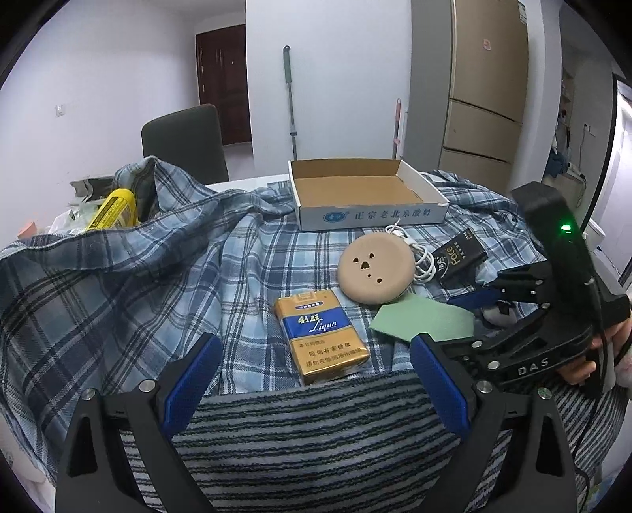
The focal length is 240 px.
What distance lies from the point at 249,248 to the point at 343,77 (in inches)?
52.97

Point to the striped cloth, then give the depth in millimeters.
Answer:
(316, 442), 114 millimeters

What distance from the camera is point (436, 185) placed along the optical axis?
1.487 ft

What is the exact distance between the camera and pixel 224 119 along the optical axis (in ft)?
10.604

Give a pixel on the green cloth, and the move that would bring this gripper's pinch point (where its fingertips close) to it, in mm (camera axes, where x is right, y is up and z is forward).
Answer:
(422,320), offset (100, -16, 78)

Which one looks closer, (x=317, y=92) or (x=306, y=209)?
(x=306, y=209)

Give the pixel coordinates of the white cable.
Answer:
[418,256]

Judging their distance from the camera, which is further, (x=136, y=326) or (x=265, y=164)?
(x=265, y=164)

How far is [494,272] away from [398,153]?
4.756 ft

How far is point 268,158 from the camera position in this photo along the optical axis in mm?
1380

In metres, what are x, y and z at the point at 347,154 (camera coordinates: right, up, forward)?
(0.200, 0.707, 1.407)

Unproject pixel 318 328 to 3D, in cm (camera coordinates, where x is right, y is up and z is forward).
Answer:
(0.2, -5.1, 19.5)

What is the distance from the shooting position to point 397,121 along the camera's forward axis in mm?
1000

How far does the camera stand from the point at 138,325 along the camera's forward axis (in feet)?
0.603

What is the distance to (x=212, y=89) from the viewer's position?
2.850 m

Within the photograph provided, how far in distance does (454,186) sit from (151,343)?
1.864 feet

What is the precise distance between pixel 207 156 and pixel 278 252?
90.8 centimetres

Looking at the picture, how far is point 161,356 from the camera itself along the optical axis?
182mm

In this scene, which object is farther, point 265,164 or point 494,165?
point 265,164

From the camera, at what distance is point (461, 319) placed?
203 mm
